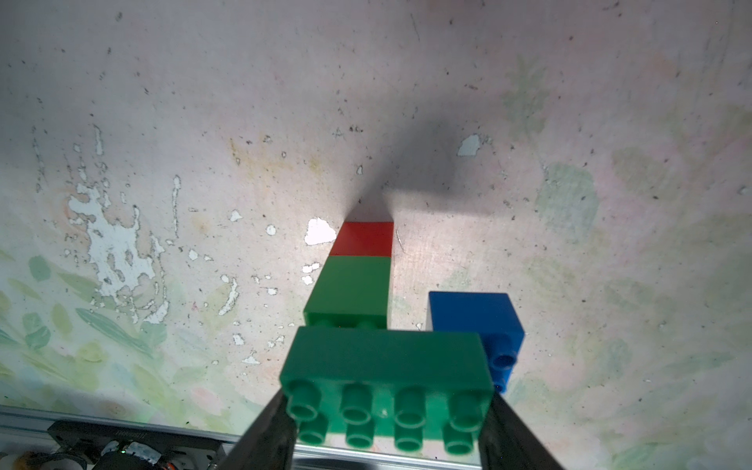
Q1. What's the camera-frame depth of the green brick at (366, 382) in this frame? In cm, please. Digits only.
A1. 7.1

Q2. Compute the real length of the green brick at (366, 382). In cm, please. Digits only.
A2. 5.6

